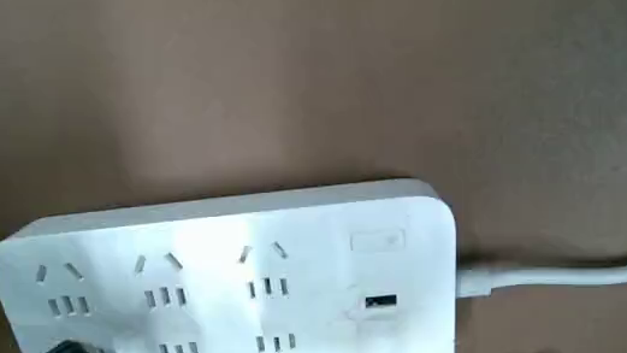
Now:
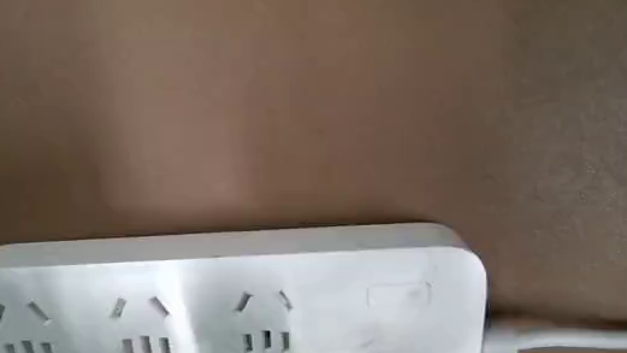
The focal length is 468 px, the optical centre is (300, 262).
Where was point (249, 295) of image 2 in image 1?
[250, 248]
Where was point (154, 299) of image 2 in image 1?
[169, 255]
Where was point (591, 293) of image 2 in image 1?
[559, 235]
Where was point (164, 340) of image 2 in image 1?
[180, 290]
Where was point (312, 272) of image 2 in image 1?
[301, 225]
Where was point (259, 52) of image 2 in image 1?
[246, 35]
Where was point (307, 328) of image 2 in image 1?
[301, 274]
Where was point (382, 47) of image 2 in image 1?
[354, 24]
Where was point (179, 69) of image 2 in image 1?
[179, 55]
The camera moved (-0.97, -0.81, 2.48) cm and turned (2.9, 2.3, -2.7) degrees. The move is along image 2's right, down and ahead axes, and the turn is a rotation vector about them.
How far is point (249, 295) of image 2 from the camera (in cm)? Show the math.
Same point in image 1: (250, 248)
Lens distortion: small
Without the rotation = (250, 248) rotated by (-2.9, -2.3, 2.7) degrees = (231, 269)
Disparity in y = 269 - 295 = -26 px
Pixels from centre = 269 - 262 = 7 px
Depth = (focal length * move down - pixels from centre * move ahead) / disparity = (468 * (-0.81) - 7 * 2.48) / (-26) = (-379.08 - 17.36) / (-26) = -396.44 / (-26) = 15.2 cm
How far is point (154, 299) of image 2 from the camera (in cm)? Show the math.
Same point in image 1: (169, 255)
Lens distortion: small
Without the rotation = (169, 255) rotated by (-2.9, -2.3, 2.7) degrees = (148, 272)
Disparity in y = 272 - 299 = -27 px
Pixels from centre = 272 - 262 = 10 px
Depth = (focal length * move down - pixels from centre * move ahead) / disparity = (468 * (-0.81) - 10 * 2.48) / (-27) = (-379.08 - 24.8) / (-27) = -403.88 / (-27) = 15.0 cm
